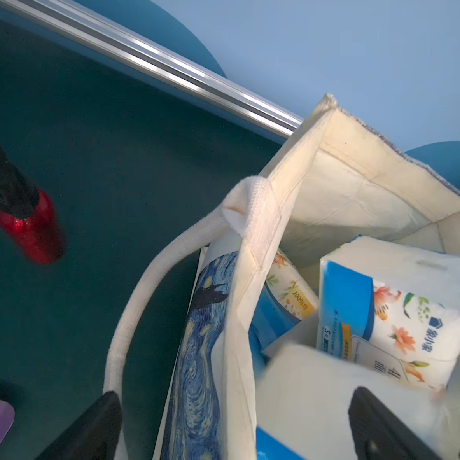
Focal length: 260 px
[request] L/R offset to the canvas bag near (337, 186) from the tips?
[reply] right by 8.5 centimetres
[request] In the wrist-mounted camera's frame, is an up or a down shift needed to point at the canvas bag?
[reply] up
[request] How far does the arm still need to advance before the fingertips are even with the canvas bag?
[reply] 15.2 centimetres
